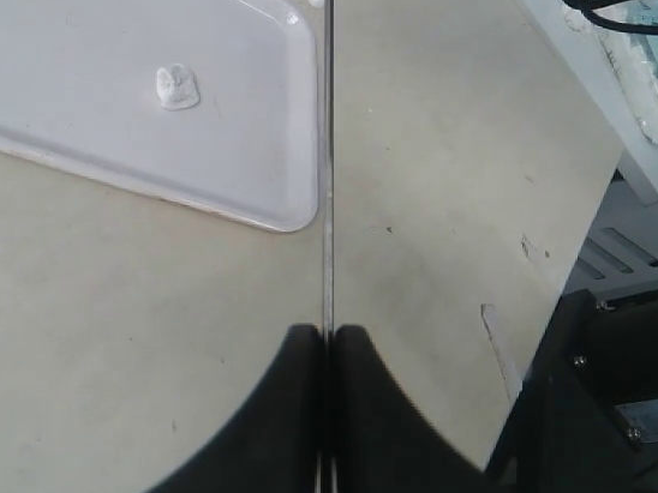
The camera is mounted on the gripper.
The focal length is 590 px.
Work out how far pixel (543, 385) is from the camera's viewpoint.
440 mm.

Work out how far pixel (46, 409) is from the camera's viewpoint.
246 mm.

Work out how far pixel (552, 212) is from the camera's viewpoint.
577 mm.

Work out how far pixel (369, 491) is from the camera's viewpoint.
66 mm.

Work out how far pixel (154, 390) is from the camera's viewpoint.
275 mm.

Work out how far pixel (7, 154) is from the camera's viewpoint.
272 mm.

